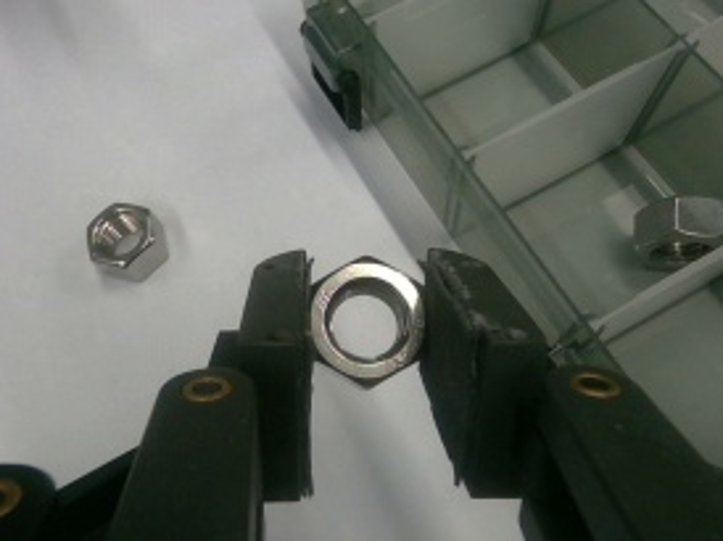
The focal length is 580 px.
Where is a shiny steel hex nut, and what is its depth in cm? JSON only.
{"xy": [362, 278], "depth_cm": 9.5}
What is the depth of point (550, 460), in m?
0.073
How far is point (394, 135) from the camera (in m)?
0.171
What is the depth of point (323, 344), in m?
0.093
